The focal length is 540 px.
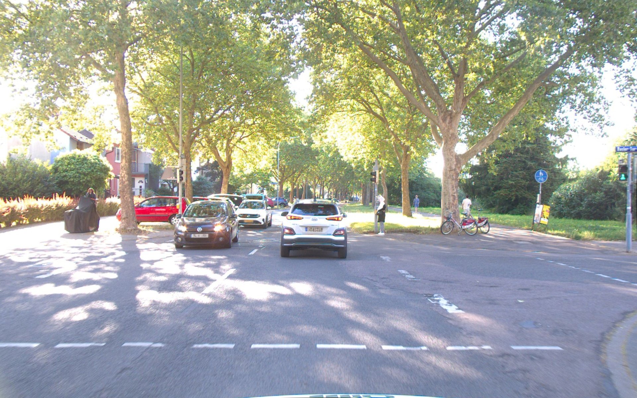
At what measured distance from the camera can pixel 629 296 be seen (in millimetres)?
9128

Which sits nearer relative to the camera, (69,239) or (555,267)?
(555,267)

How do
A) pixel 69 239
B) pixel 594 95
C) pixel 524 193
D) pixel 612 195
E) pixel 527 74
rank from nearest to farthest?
pixel 69 239 < pixel 527 74 < pixel 594 95 < pixel 612 195 < pixel 524 193

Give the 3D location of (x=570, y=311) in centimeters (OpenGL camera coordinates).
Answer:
(359, -160, -779)

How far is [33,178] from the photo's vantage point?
3582cm

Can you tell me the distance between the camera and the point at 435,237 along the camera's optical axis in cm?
2247

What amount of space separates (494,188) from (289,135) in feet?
91.2

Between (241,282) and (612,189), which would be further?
(612,189)

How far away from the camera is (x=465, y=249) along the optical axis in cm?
1804

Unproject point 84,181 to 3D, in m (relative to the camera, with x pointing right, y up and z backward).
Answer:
(-17.12, 0.95, -38.39)

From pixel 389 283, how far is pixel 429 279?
100 cm

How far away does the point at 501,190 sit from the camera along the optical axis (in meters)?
55.2

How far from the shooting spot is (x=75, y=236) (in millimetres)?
21940

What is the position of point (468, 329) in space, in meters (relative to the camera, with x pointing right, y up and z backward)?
(1.82, -1.59, -6.70)

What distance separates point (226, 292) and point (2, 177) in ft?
108

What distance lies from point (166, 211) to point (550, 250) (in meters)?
18.9

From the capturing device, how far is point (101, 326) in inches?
260

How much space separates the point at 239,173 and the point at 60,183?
16251mm

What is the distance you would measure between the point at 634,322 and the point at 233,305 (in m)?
5.59

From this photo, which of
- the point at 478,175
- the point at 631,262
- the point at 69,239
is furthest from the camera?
the point at 478,175

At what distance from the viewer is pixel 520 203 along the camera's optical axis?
56.8m

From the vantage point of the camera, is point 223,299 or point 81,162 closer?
point 223,299

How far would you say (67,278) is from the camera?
10.6 meters
